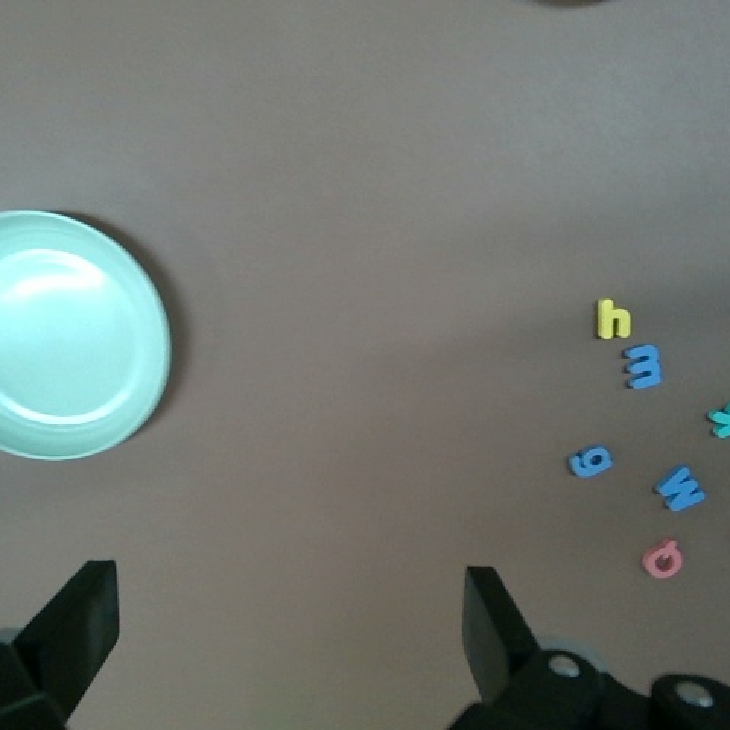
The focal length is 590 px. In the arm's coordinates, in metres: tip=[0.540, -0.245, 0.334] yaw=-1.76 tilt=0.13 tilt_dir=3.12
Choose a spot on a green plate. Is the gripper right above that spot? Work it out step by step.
Green plate: at (41, 341)
Spot straight below the gripper: (307, 360)
Error right in the image ≈ -0.217 m
Error up in the image ≈ 0.023 m
Image right, in the arm's axes = (cos(yaw), sin(yaw)) = (cos(-1.76), sin(-1.76)) = (-0.188, -0.982)
Image up, in the arm's axes = (-sin(yaw), cos(yaw)) = (0.982, -0.188)
Move = error right × image right + error up × image up = -0.217 × (-0.188, -0.982) + 0.023 × (0.982, -0.188) = (0.063, 0.209) m
Goal = tip + move = (0.540, -0.245) + (0.063, 0.209) = (0.603, -0.036) m
Length of the move = √(0.063² + 0.209²) = 0.218 m
Lined up (within 0.02 m)? 0.218 ≥ 0.02, so no
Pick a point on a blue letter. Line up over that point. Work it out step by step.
Blue letter: at (647, 371)
Spot straight below the gripper: (307, 360)
Error right in the image ≈ 0.291 m
Error up in the image ≈ -0.018 m
Image right, in the arm's axes = (cos(yaw), sin(yaw)) = (cos(-1.76), sin(-1.76)) = (-0.188, -0.982)
Image up, in the arm's axes = (-sin(yaw), cos(yaw)) = (0.982, -0.188)
Move = error right × image right + error up × image up = 0.291 × (-0.188, -0.982) + (-0.018) × (0.982, -0.188) = (-0.072, -0.282) m
Goal = tip + move = (0.540, -0.245) + (-0.072, -0.282) = (0.468, -0.527) m
Length of the move = √((-0.072)² + (-0.282)²) = 0.291 m
Lined up before the move (within 0.02 m)? 0.291 ≥ 0.02, so no
